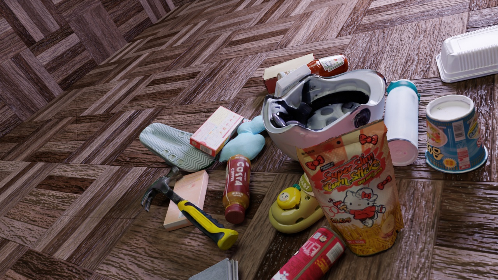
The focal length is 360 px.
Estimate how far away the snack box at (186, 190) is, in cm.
85.2
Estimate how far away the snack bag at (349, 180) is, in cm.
53.7
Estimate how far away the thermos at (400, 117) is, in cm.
73.2
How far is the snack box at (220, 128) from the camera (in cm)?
94.4
